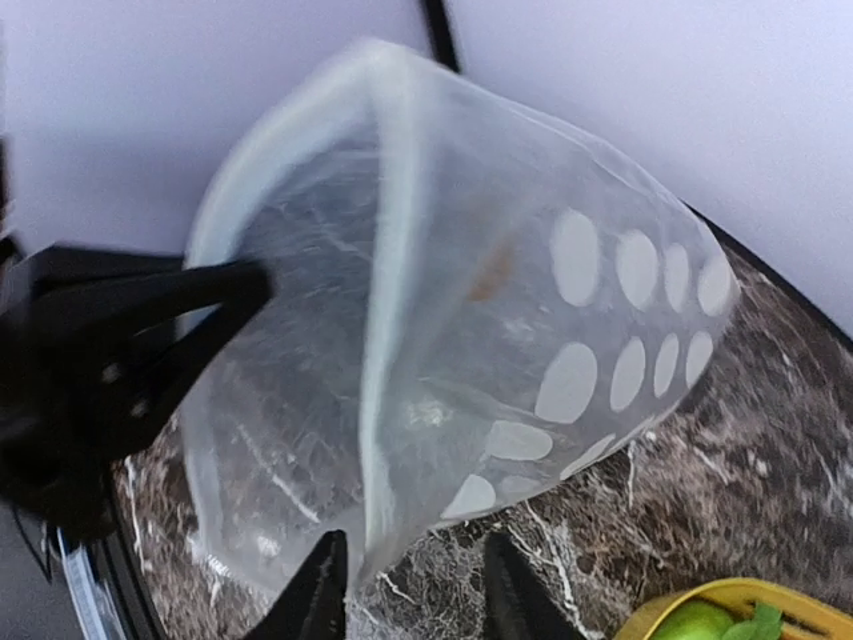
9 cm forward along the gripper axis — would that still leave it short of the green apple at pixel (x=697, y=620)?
no
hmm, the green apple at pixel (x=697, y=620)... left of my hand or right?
Pretty sure it's right.
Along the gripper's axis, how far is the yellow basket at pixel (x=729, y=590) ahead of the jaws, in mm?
The yellow basket at pixel (x=729, y=590): 43 mm.
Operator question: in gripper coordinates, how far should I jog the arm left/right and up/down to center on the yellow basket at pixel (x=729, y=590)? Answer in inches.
The gripper should go 7.2 in right and 5.4 in down.
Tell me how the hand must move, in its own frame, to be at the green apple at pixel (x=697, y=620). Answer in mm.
In the gripper's own frame, the offset from the fingertips to the green apple at pixel (x=697, y=620) is 177 mm right, 171 mm down and 43 mm forward.
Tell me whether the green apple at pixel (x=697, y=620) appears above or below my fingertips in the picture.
In the picture, the green apple at pixel (x=697, y=620) is below the fingertips.
